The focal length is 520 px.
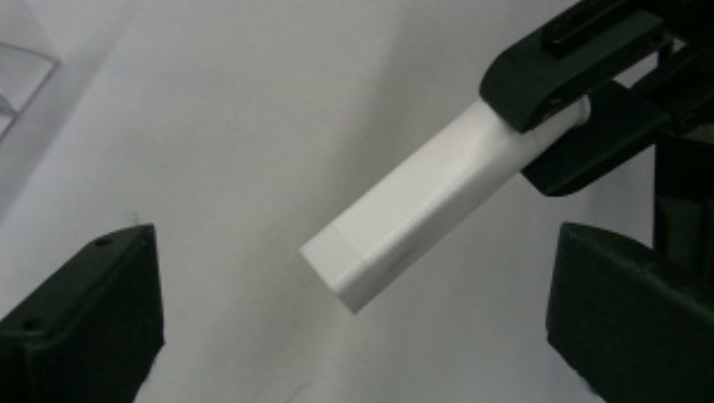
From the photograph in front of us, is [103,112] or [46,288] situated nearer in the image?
[46,288]

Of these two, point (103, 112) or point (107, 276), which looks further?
point (103, 112)

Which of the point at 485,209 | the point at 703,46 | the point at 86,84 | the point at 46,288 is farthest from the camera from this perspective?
the point at 86,84

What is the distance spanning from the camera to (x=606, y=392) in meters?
0.088

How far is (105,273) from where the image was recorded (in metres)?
0.075

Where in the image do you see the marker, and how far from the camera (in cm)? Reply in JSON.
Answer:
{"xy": [423, 209], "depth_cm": 14.3}

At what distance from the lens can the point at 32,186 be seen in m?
0.231

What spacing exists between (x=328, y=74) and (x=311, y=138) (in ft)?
0.137

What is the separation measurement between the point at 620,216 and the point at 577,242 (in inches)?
6.42

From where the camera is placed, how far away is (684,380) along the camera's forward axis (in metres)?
0.073

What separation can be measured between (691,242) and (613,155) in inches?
7.22

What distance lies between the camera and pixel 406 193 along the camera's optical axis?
0.477 ft

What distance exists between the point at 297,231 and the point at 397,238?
0.092 m

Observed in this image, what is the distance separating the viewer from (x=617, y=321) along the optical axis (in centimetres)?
8.5

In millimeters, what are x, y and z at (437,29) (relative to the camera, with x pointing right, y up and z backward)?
(44, 95, -290)

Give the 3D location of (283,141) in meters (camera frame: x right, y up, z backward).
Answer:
(-0.036, 0.029, -0.250)

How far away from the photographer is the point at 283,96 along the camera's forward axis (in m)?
0.263

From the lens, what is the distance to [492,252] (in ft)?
0.738
